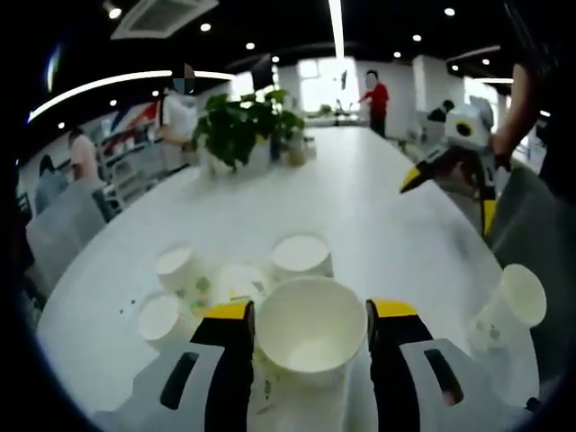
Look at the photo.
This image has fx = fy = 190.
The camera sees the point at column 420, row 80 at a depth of 2.926 meters.
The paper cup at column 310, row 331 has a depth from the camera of 0.109 meters.
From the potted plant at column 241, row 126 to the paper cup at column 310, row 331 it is 0.561 meters.
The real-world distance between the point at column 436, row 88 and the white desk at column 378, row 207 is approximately 4.670 meters.
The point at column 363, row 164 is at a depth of 0.635 meters.
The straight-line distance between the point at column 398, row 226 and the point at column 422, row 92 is 4.755 meters.
